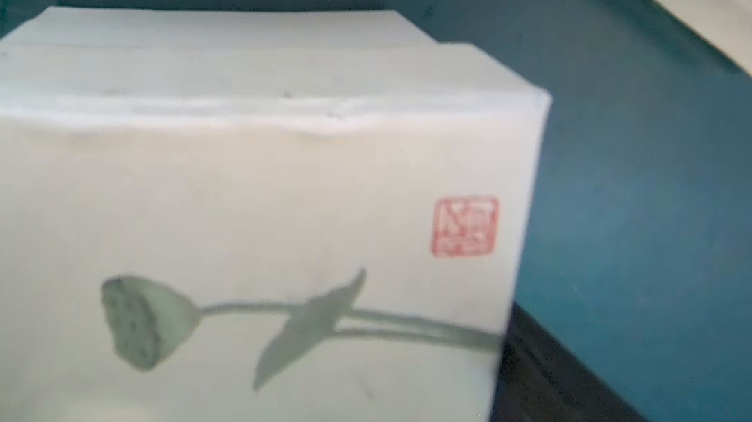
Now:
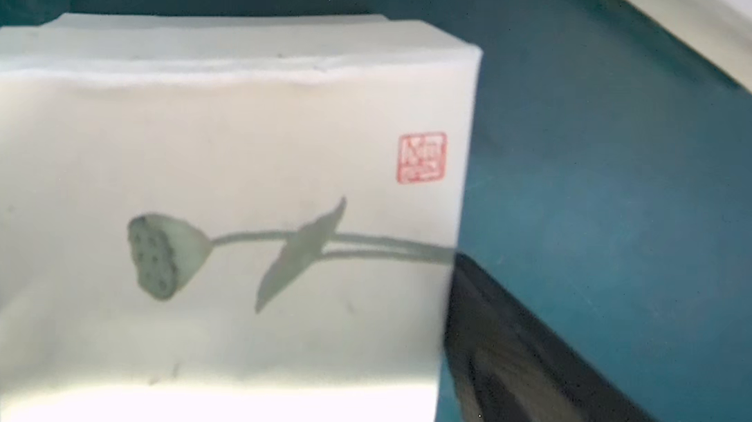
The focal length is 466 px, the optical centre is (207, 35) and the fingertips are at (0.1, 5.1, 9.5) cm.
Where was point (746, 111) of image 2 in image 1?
[746, 95]
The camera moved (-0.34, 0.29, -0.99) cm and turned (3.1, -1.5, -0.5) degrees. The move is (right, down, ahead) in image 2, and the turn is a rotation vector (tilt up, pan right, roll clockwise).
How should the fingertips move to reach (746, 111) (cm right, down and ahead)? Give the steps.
Same point in image 1: (746, 95)
Lens distortion: small
With the camera's turn undone = (746, 95) rotated by (-3.1, 1.5, 0.5) degrees = (780, 128)
Parallax in x = 780 - 746 = 34 px
Pixels from centre = 780 - 207 = 573 px
Depth = (focal length × move right - pixels from centre × move ahead) / parallax = (466 × (-0.34) - 573 × (-0.99)) / 34 = (-158.44 - (-567.27)) / 34 = 408.83 / 34 = 12.0 cm
Right of the camera = (x - centre x) × depth / focal length = (746 - 207) × 12.0 / 466 = 13.9 cm
Down from the camera = (y - centre y) × depth / focal length = (111 - 35) × 12.0 / 466 = 2.0 cm
Offset = (right, down, depth) - fingertips = (13.9, 2.0, 12.0) - (0.1, 5.1, 9.5) = (13.8, -3.1, 2.5) cm
Between the fingers? no
